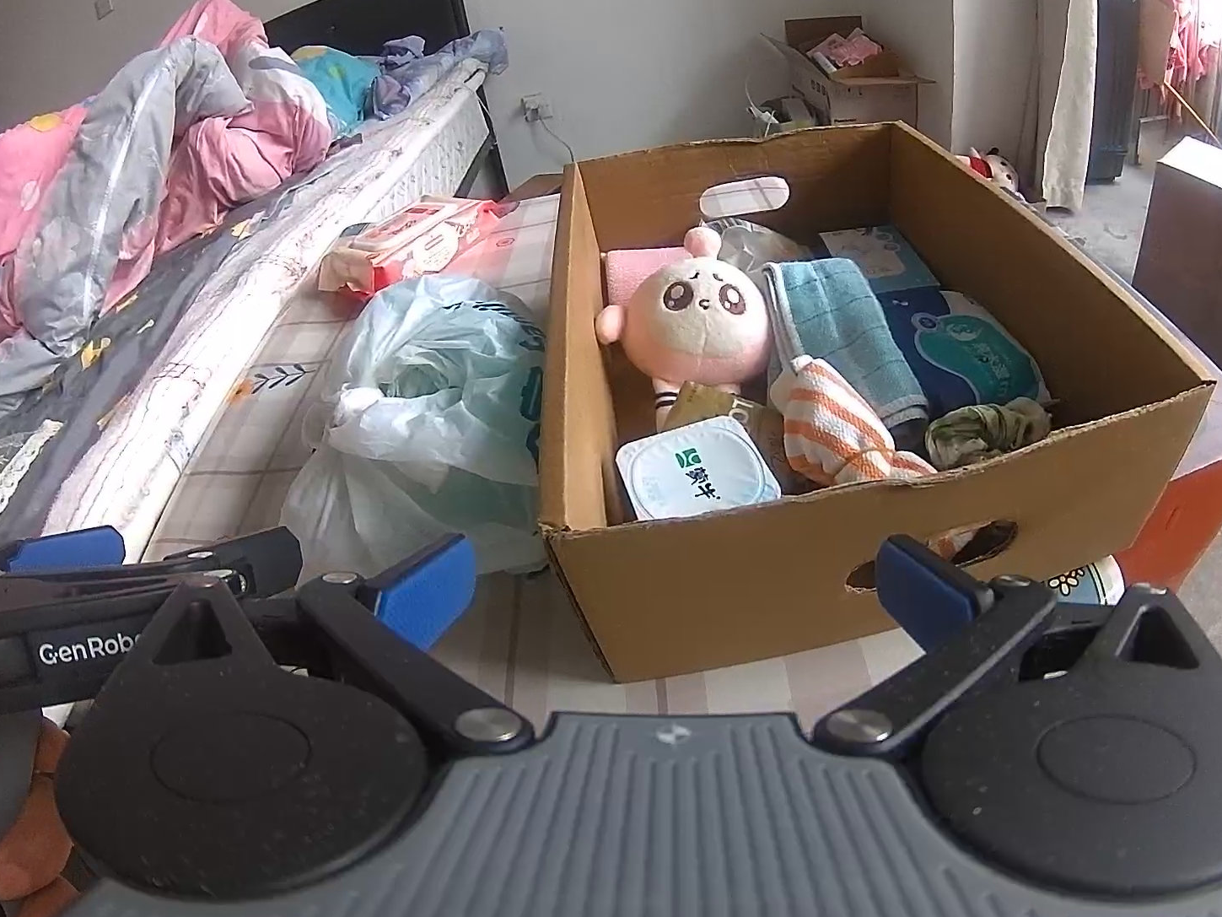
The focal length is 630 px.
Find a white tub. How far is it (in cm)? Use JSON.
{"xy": [699, 474], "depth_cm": 29.0}
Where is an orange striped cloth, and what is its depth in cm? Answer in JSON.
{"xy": [842, 419], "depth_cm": 30.0}
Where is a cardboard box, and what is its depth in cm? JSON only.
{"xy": [750, 596], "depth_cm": 23.5}
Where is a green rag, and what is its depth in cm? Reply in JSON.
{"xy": [986, 423], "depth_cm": 29.0}
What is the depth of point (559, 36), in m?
1.790
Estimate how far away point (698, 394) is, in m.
0.351
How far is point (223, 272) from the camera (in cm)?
70.0
